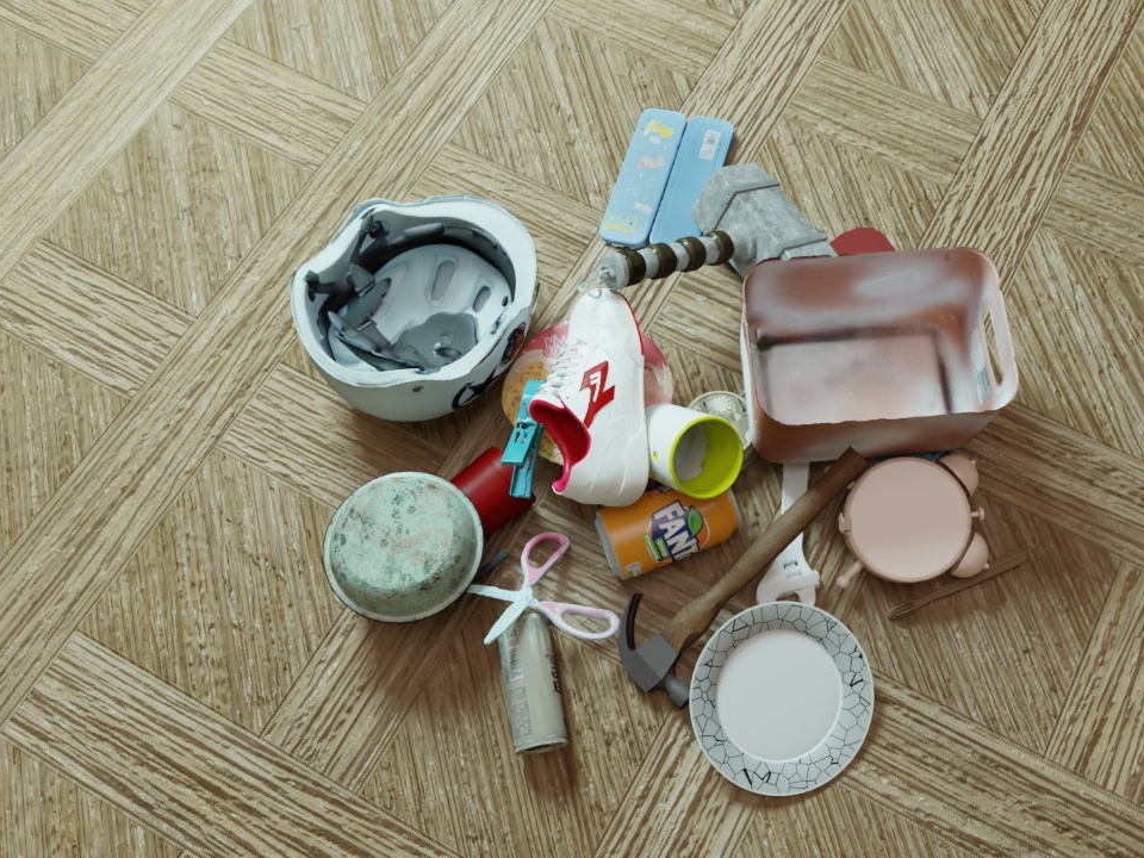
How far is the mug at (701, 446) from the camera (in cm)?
110.5
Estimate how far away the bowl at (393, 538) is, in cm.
107.1
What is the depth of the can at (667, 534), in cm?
115.0
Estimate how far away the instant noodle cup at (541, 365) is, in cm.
120.4
